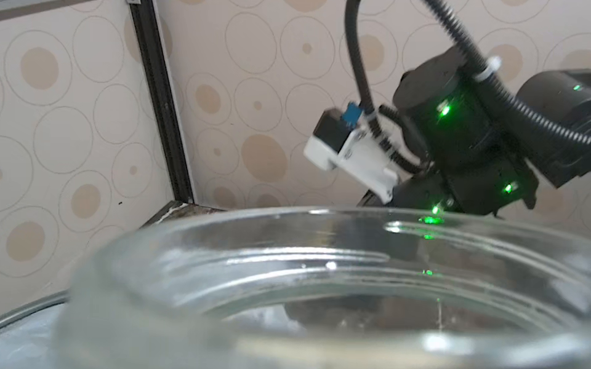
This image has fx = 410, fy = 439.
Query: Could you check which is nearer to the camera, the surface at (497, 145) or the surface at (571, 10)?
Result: the surface at (497, 145)
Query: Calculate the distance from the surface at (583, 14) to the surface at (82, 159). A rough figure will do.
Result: ~839 mm
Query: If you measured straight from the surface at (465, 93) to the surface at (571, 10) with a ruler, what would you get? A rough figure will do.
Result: ~432 mm
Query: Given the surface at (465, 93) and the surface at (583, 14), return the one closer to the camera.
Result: the surface at (465, 93)
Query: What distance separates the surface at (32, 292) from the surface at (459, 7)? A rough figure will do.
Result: ~800 mm
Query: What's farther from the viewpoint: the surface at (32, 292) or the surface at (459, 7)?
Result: the surface at (32, 292)
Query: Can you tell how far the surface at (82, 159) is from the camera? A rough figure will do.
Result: ~786 mm
